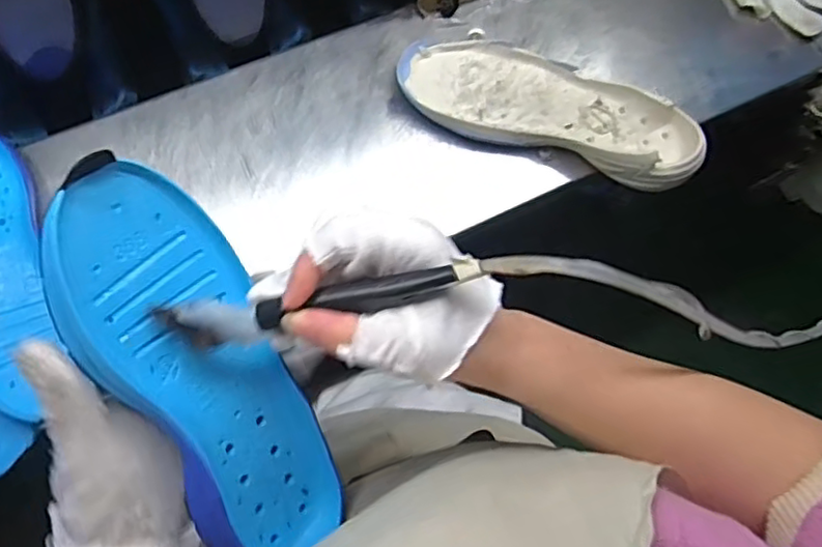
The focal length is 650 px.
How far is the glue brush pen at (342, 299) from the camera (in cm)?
31.8
